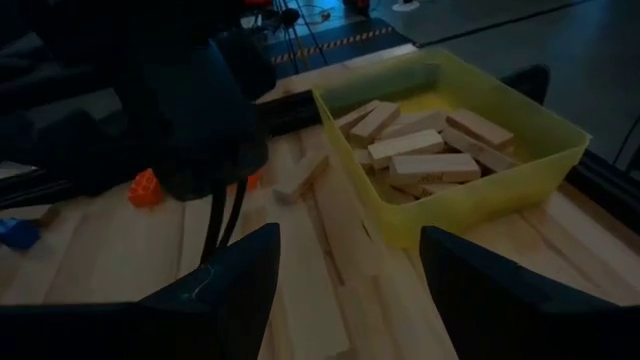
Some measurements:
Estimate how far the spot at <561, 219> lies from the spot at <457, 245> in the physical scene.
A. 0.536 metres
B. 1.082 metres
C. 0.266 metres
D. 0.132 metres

C

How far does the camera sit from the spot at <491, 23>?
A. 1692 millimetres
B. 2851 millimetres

B

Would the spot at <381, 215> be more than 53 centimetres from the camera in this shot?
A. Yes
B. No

B

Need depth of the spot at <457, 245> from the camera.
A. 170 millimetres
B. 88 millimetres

B

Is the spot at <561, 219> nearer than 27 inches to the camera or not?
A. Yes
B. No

A

